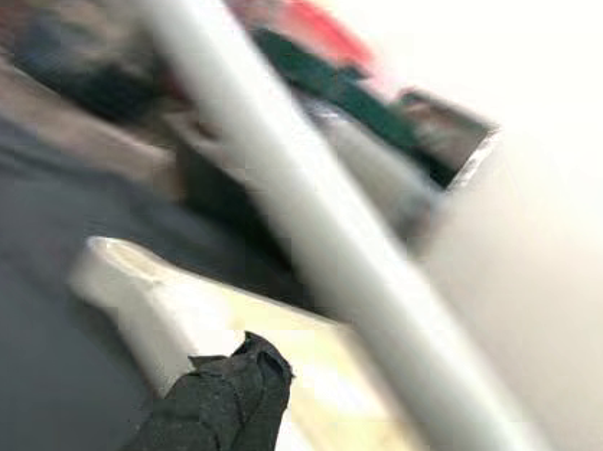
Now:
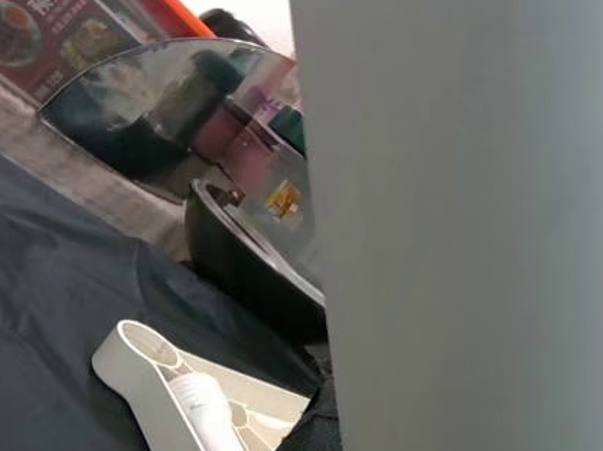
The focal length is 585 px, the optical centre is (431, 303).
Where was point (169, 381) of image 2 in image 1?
[149, 289]
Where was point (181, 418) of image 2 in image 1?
[168, 325]
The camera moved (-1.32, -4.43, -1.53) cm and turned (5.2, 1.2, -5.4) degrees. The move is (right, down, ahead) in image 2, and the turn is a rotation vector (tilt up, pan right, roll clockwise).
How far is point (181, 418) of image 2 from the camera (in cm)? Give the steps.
Match in image 1: (168, 325)
Lens distortion: small
Without the rotation = (168, 325) rotated by (-5.2, -1.2, 5.4) degrees = (148, 353)
Parallax in y = 353 - 418 = -65 px
Pixels from centre = 353 - 303 = 50 px
Depth = (focal length * move down - pixels from centre * move ahead) / parallax = (585 * (-4.43) - 50 * (-1.53)) / (-65) = (-2591.55 - (-76.5)) / (-65) = -2515.05 / (-65) = 38.7 cm
